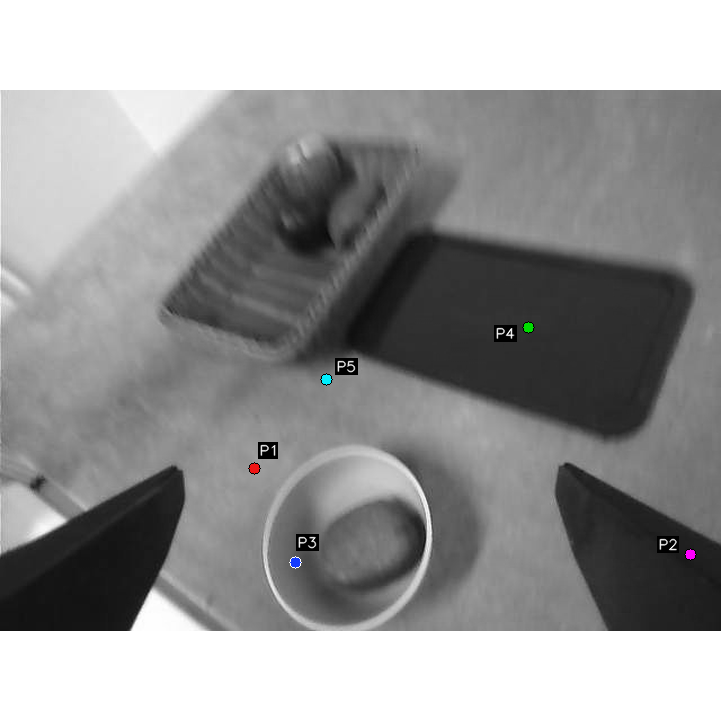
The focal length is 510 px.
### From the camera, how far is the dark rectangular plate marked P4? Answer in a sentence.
Its depth is about 43.9 centimeters.

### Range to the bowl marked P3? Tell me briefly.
About 37.5 centimeters from the camera.

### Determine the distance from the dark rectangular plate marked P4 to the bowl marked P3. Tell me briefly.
About 26.9 centimeters, straight-line.

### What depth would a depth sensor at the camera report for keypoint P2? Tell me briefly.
Maybe 8.1 centimeters.

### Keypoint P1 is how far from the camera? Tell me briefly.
46.0 centimeters.

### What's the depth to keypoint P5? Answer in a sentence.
It's about 48.5 centimeters away.

